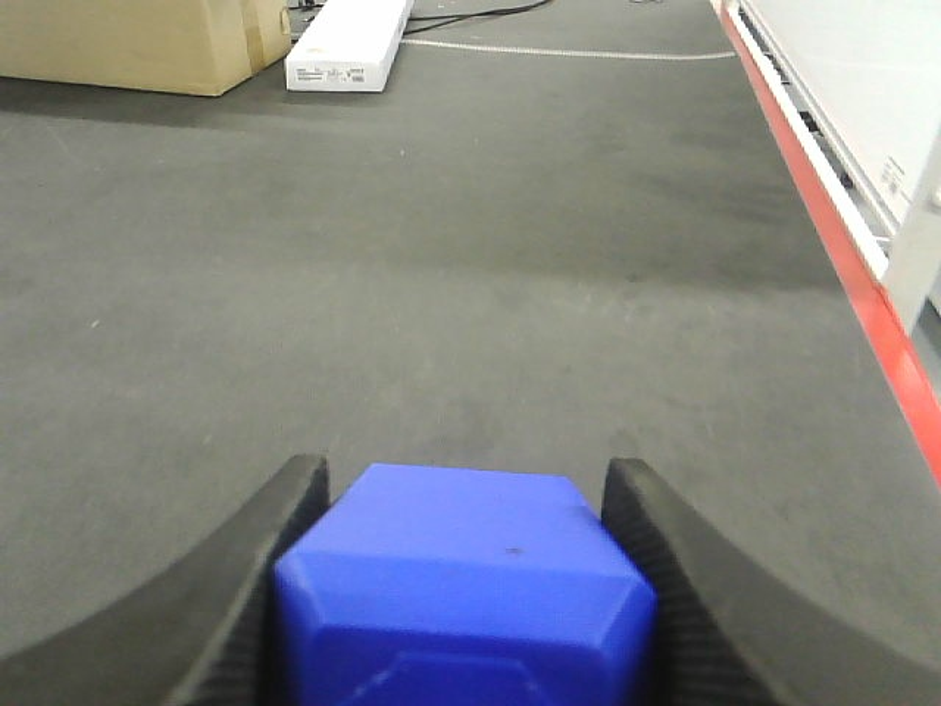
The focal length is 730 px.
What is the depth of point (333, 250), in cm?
69.6
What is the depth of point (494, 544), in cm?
9.8
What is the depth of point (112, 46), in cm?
103.7
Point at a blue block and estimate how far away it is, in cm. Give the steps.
Position in the image: (456, 587)
Edge pixels: (275, 585), (647, 585)
Apparent size = 647 - 275 = 372 px
Physical size ≈ 4.5 cm
Depth = focal length · physical size / apparent size = 730 · 4.5 / 372 = 8.8 cm
